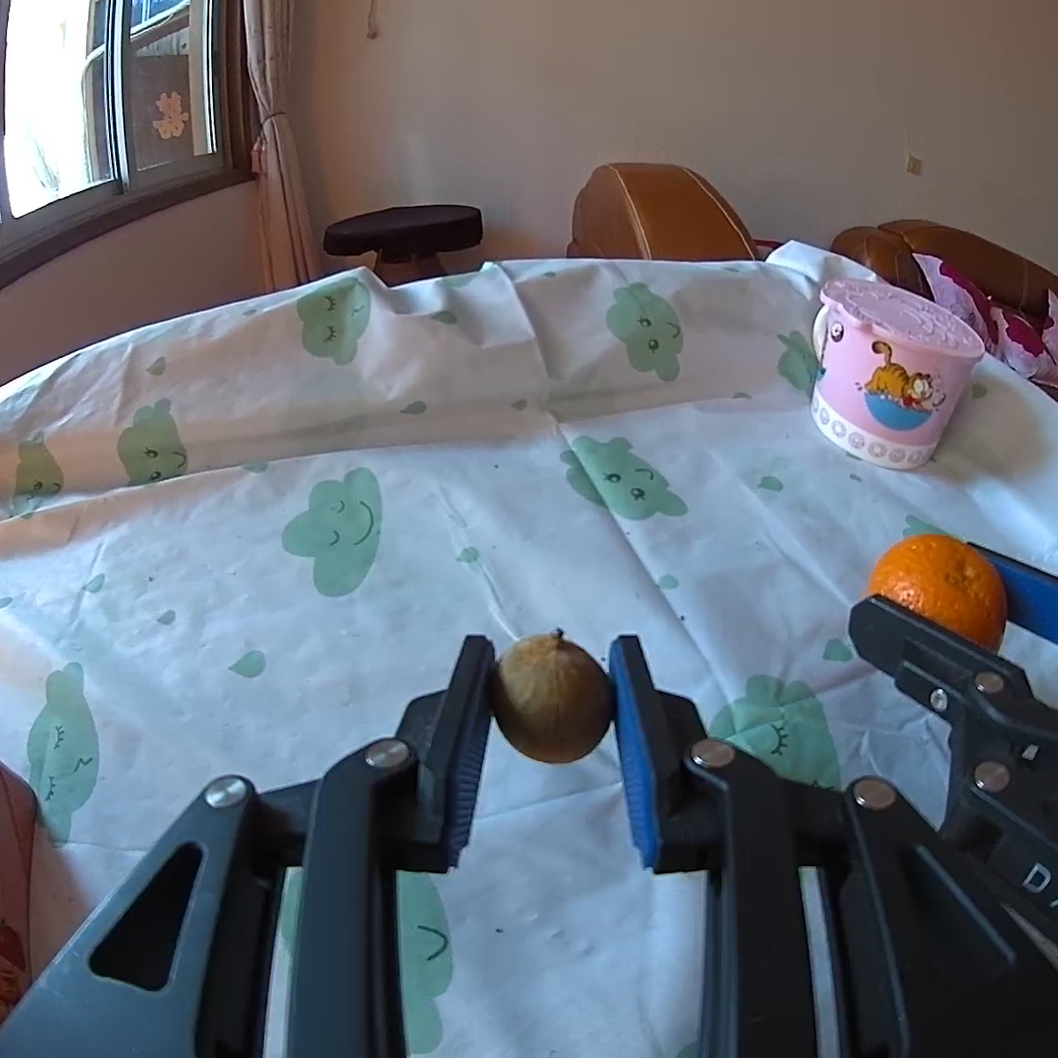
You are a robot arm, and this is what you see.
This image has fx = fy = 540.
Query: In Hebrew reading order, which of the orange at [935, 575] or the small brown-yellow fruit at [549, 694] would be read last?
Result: The small brown-yellow fruit
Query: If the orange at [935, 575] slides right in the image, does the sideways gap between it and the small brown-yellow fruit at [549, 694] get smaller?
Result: No
